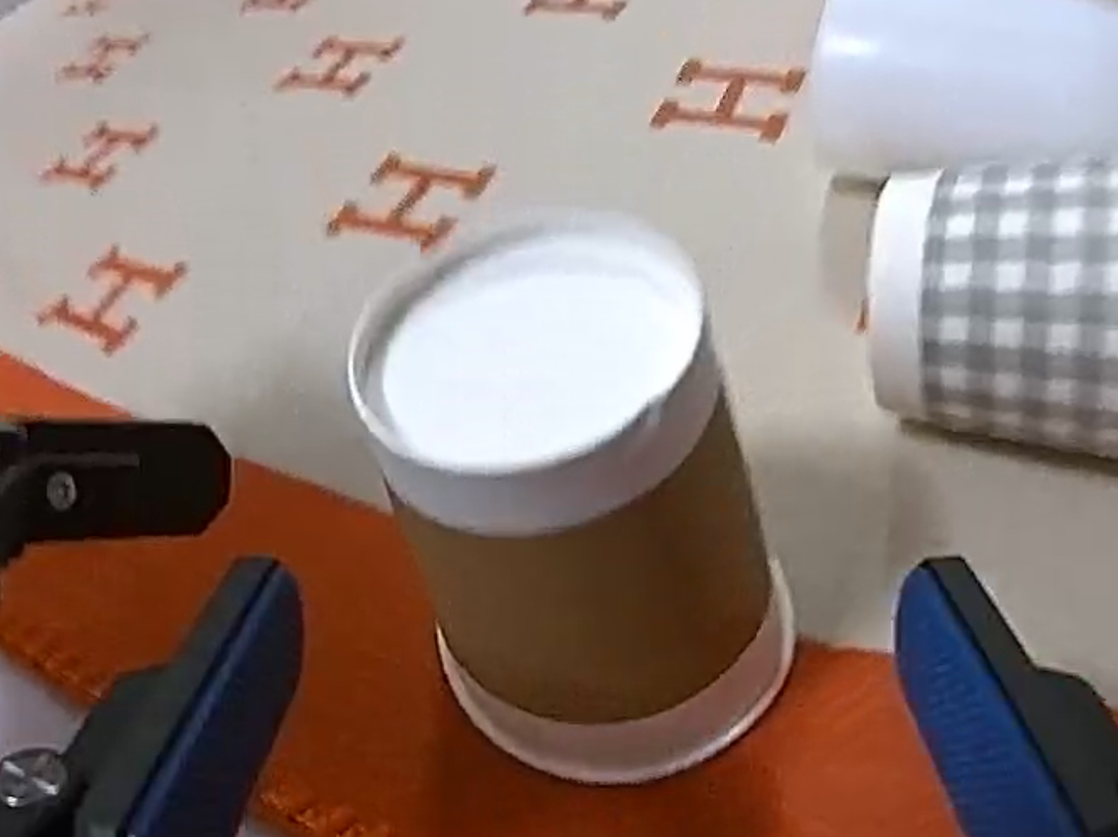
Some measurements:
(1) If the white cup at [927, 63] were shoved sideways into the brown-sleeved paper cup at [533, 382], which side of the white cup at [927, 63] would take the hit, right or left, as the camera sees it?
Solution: Left.
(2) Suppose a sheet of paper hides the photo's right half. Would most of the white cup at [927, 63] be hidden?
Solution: Yes.
